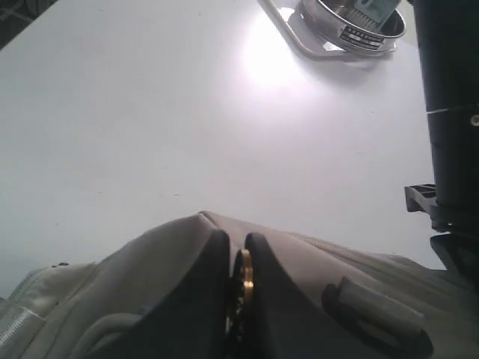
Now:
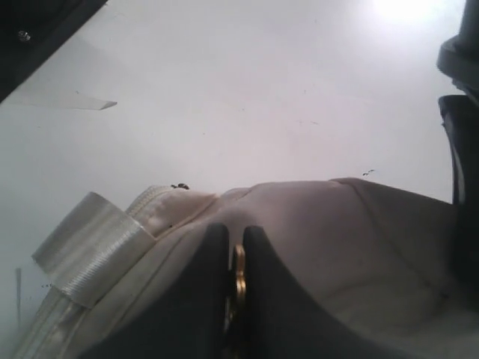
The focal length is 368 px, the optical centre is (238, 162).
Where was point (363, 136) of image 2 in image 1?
[227, 209]
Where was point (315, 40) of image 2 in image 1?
[177, 127]
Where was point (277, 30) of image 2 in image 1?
[140, 121]
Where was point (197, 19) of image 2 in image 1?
[58, 117]
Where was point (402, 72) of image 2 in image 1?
[256, 148]
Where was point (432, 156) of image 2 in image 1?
[288, 219]
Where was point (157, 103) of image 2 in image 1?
[13, 206]
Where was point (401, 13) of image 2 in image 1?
[250, 98]
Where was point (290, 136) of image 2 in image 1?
[159, 219]
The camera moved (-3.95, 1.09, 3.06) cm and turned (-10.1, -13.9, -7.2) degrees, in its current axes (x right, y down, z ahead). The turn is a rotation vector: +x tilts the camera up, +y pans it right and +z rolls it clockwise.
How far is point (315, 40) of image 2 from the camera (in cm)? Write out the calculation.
In image 1: (177, 127)
Lens distortion: small
Without the rotation = (177, 127) rotated by (10.1, 13.9, 7.2) degrees = (276, 58)
Disparity in x = 276 − 315 = -39 px
Pixels from centre = 276 − 238 = 38 px
Depth = (focal length × move right − pixels from centre × move ahead) / disparity = (368 × (-3.95) − 38 × 3.06) / (-39) = (-1453.6 − 116.28) / (-39) = -1569.88 / (-39) = 40.3 cm
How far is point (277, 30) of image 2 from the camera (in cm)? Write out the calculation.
In image 1: (140, 121)
Lens distortion: small
Without the rotation = (140, 121) rotated by (10.1, 13.9, 7.2) degrees = (240, 49)
Disparity in x = 240 − 277 = -37 px
Pixels from centre = 240 − 238 = 2 px
Depth = (focal length × move right − pixels from centre × move ahead) / disparity = (368 × (-3.95) − 2 × 3.06) / (-37) = (-1453.6 − 6.12) / (-37) = -1459.72 / (-37) = 39.5 cm
